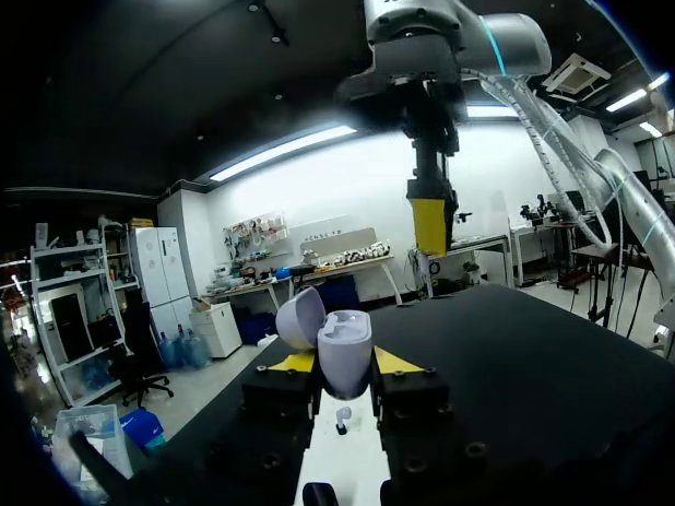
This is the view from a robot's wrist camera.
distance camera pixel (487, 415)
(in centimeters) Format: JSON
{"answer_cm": 16.3}
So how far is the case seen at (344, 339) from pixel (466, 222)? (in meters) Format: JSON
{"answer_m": 3.190}
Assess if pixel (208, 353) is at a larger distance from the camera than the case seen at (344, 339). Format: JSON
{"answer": true}
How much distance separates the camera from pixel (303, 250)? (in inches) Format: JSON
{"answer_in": 127.1}
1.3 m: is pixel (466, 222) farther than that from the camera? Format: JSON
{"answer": true}
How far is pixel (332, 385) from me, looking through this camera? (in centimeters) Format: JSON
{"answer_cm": 9.1}
